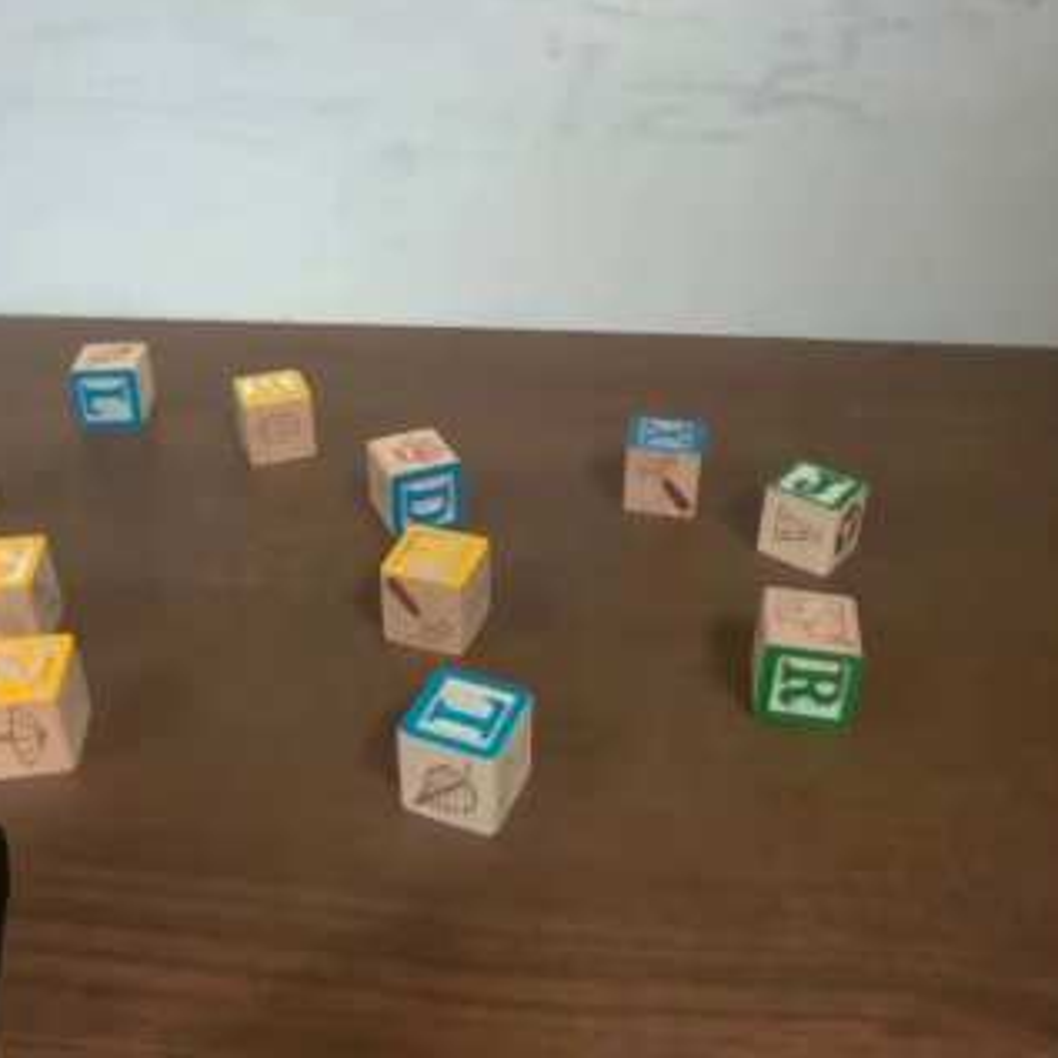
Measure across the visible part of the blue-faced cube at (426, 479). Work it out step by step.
True size ≈ 3.6 cm
Endpoints: (373, 489), (462, 474)
Size in the image = √((462 − 373)² + (489 − 474)²) = 90 px
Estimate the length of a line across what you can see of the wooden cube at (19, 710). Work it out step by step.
True size ≈ 4.1 cm
Endpoints: (12, 640), (27, 776)
Size in the image = √((27 − 12)² + (776 − 640)²) = 137 px
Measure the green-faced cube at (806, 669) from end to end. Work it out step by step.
True size ≈ 4.1 cm
Endpoints: (800, 722), (816, 596)
Size in the image = √((816 − 800)² + (722 − 596)²) = 127 px
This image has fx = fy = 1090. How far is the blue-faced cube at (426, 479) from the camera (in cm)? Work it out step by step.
Distance = focal length × true size / size in the image = 1090 × 3.6 / 90 = 43.6 cm
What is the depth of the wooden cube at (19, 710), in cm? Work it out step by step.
Distance = focal length × true size / size in the image = 1090 × 4.1 / 137 = 32.6 cm
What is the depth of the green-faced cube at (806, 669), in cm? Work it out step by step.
Distance = focal length × true size / size in the image = 1090 × 4.1 / 127 = 35.2 cm
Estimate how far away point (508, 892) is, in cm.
29.5
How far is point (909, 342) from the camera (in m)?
0.631
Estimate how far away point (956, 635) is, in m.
0.393
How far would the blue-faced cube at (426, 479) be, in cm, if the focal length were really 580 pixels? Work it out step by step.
Distance = focal length × true size / size in the image = 580 × 3.6 / 90 = 23.2 cm
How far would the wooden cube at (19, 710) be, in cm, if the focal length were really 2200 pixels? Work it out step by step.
Distance = focal length × true size / size in the image = 2200 × 4.1 / 137 = 65.8 cm
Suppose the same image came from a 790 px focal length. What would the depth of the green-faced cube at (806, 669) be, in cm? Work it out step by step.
Distance = focal length × true size / size in the image = 790 × 4.1 / 127 = 25.5 cm
